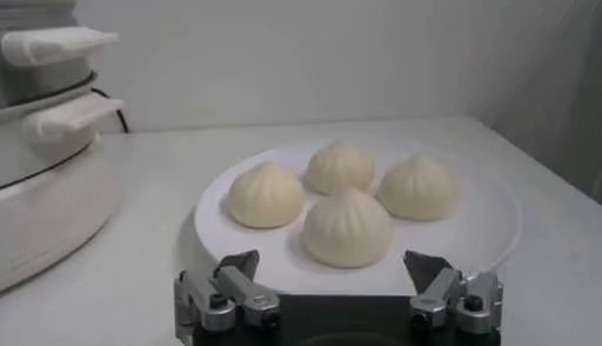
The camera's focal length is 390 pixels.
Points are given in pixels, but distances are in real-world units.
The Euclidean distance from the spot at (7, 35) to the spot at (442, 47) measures 570 mm.
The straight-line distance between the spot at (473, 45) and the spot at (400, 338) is 604 mm.
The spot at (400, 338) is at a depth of 138 mm.
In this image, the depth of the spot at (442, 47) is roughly 621 mm.
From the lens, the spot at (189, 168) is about 596 mm away.
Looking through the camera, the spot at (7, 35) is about 283 mm away.
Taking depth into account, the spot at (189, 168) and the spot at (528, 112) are 587 mm apart.
